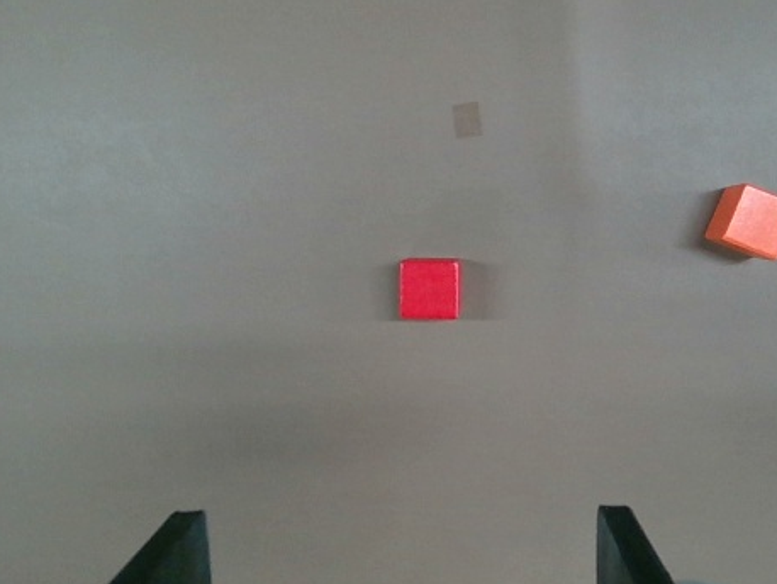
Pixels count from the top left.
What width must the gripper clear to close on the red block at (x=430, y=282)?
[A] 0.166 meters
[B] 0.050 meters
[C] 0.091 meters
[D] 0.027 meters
B
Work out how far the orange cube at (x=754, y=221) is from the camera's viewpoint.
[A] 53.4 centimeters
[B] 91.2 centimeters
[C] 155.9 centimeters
A
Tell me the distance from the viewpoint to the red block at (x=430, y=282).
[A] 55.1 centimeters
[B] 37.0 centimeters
A
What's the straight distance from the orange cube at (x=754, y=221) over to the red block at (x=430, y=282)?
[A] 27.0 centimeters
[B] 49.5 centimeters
A
